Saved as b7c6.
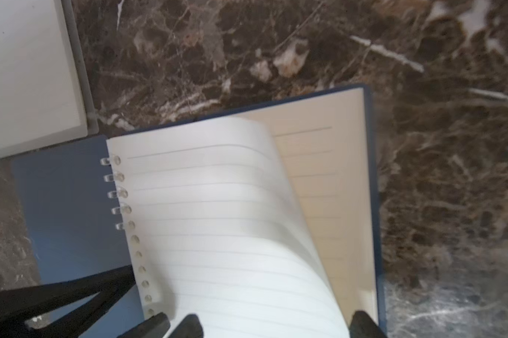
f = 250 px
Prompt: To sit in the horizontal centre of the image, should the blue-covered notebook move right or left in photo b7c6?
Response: Right.

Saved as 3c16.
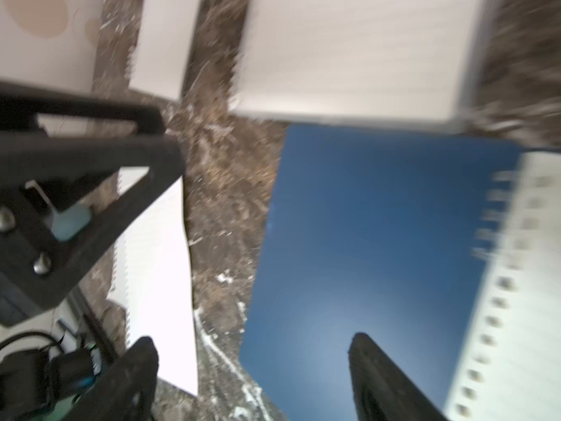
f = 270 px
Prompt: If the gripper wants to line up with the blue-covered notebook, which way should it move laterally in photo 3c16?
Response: Right.

